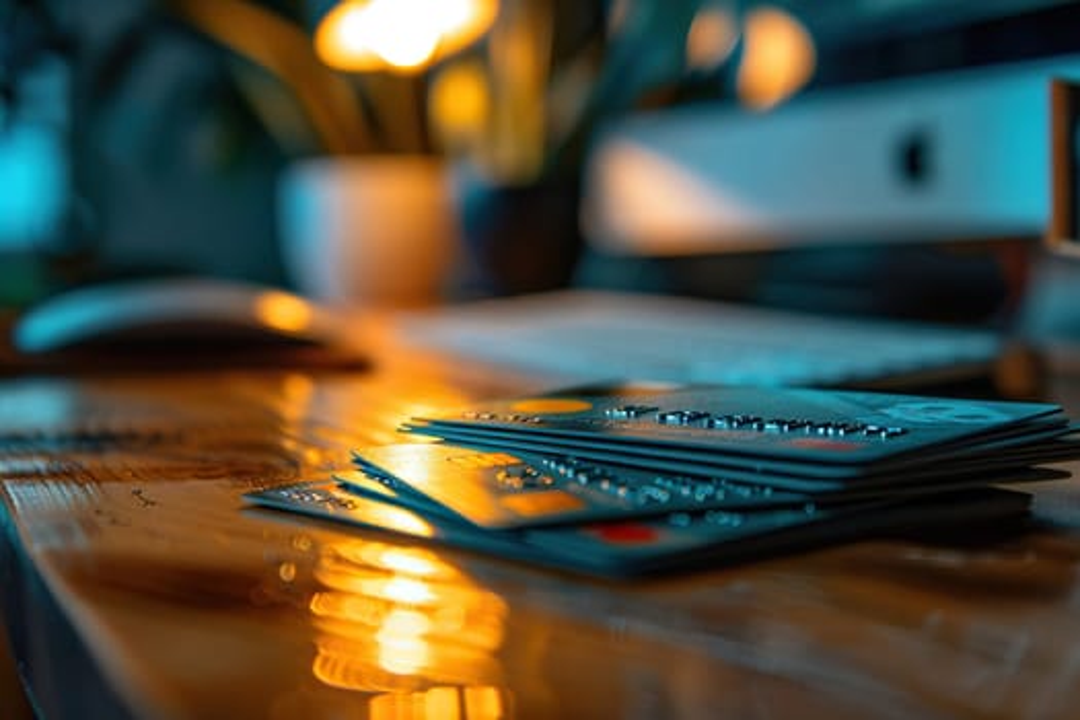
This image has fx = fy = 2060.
How far away from the viewer does the white computer mouse located at (173, 315) sit in centimetres? No need to be exact.
Answer:
58
How far do you reckon the white computer mouse located at (173, 315) is from the blue credit card located at (653, 535) in centimetres? No need to be exact.
Answer:
36
Compute the depth of the blue credit card located at (653, 535) in camera coordinates. (in centimetres) No need to be exact.
Answer:
24
From the camera, how far is pixel (961, 159) in centimetres? No need to be exact.
Answer:
67
